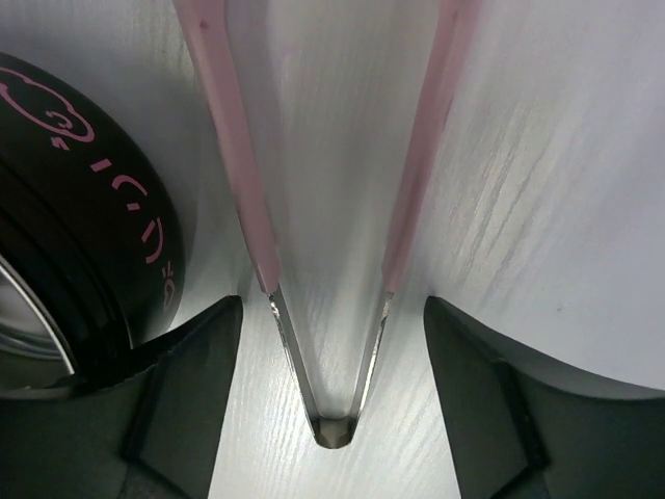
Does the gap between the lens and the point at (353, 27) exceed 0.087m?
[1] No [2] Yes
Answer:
2
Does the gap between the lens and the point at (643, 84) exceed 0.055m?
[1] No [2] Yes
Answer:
2
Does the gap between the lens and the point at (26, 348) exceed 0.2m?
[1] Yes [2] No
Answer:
2
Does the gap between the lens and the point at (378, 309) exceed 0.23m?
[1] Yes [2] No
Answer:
2
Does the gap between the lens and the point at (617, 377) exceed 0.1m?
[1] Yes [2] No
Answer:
1
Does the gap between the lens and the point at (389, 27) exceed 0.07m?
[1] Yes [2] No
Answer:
1
